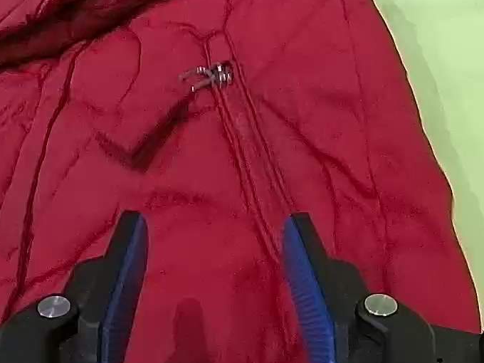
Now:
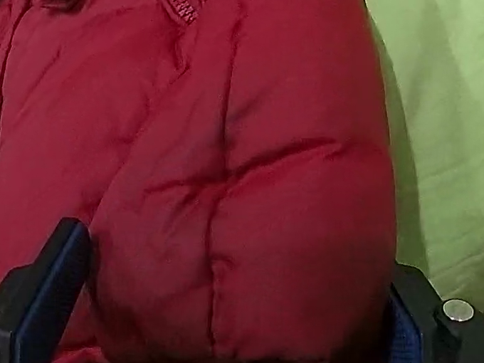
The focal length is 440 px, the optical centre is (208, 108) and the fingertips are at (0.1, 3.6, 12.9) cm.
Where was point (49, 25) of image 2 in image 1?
[103, 165]
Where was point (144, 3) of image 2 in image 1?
[230, 205]
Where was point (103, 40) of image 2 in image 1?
[180, 240]
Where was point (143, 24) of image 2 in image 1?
[233, 246]
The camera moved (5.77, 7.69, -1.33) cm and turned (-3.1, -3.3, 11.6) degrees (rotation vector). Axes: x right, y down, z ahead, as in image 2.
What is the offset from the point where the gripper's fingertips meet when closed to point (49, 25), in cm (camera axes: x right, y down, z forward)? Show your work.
Match in image 1: (103, 165)
Lens distortion: large, but it mostly cancels out here
With the camera's turn undone = (103, 165) rotated by (3.1, 3.3, -11.6) degrees = (141, 158)
Parallax in y = 158 - 25 = 133 px
Pixels from centre = 158 - 108 = 50 px
Depth = (focal length × move down - pixels from centre × move ahead) / parallax = (440 × 7.69 - 50 × (-1.33)) / 133 = (3383.6 - (-66.5)) / 133 = 3450.1 / 133 = 25.9 cm
Right of the camera ≈ -9.9 cm
Down from the camera ≈ -5.1 cm
Offset = (right, down, depth) - fingertips = (-9.9, -5.1, 25.9) - (0.1, 3.6, 12.9) = (-10.0, -8.7, 13.0) cm
Between the fingers? no
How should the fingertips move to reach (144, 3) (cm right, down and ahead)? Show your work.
Match in image 1: (230, 205)
Lens distortion: small
With the camera's turn undone = (230, 205) rotated by (3.1, 3.3, -11.6) degrees = (272, 172)
Parallax in y = 172 - 3 = 169 px
Pixels from centre = 172 - 108 = 64 px
Depth = (focal length × move down - pixels from centre × move ahead) / parallax = (440 × 7.69 - 64 × (-1.33)) / 169 = (3383.6 - (-85.12)) / 169 = 3468.72 / 169 = 20.5 cm
Right of the camera ≈ -3.1 cm
Down from the camera ≈ -5.0 cm
Offset = (right, down, depth) - fingertips = (-3.1, -5.0, 20.5) - (0.1, 3.6, 12.9) = (-3.2, -8.6, 7.6) cm
Between the fingers? no
